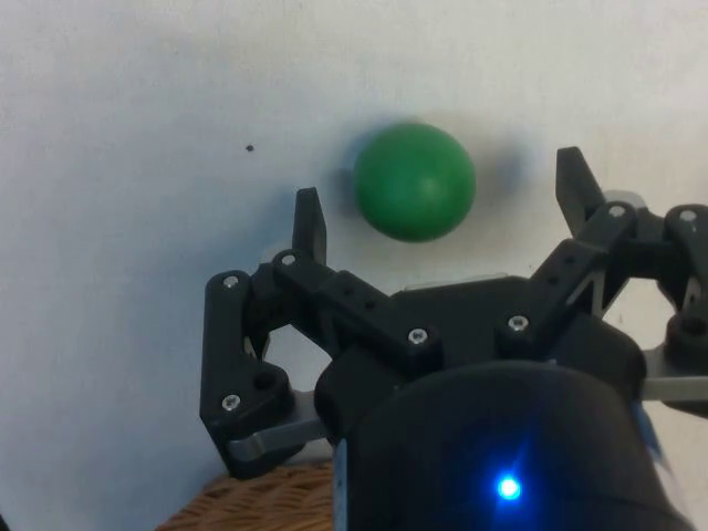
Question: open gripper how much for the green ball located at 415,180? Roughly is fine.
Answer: ~0.04 m.

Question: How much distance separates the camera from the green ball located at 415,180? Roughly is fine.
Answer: ~0.23 m.

